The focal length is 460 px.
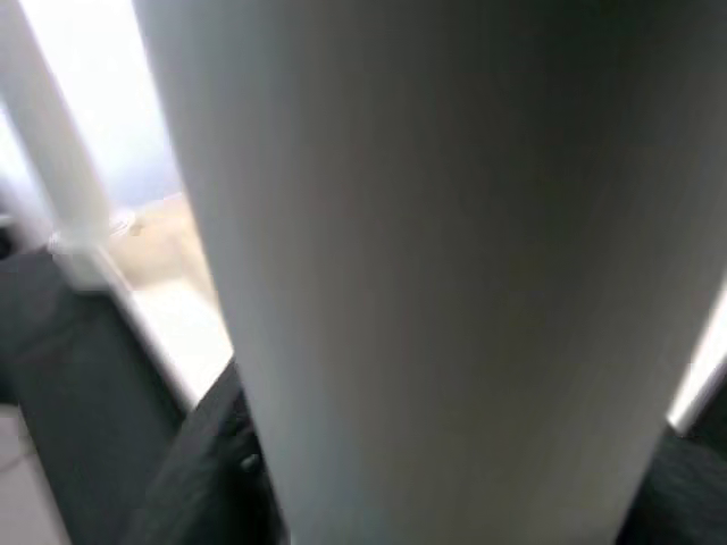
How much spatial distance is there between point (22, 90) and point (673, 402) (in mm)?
420

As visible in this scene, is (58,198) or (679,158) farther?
(58,198)

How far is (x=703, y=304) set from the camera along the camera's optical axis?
0.176 ft

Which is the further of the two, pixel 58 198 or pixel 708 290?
pixel 58 198

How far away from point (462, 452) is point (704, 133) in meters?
0.04

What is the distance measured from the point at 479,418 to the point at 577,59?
39mm

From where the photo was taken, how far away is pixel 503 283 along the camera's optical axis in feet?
0.15

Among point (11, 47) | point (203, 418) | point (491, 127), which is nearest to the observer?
point (491, 127)

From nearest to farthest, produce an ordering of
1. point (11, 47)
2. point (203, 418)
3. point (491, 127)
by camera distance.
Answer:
point (491, 127) → point (203, 418) → point (11, 47)

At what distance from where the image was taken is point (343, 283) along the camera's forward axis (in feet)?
0.16

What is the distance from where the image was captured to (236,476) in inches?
2.53

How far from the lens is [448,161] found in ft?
0.14

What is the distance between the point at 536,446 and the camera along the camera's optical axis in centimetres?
5.6

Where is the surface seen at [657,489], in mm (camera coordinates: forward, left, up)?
(65, -41, -31)

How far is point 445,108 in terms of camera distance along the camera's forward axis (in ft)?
0.13

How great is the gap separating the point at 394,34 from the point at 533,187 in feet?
0.06

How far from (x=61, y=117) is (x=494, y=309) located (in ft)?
1.36

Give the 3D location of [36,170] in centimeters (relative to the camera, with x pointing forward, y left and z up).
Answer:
(35.4, 25.6, 7.6)

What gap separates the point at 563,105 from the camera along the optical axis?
0.129 feet

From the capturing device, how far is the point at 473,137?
4.1 centimetres

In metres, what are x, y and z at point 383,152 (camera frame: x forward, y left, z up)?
(0.042, -0.002, 0.011)

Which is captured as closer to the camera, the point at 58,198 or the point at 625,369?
the point at 625,369
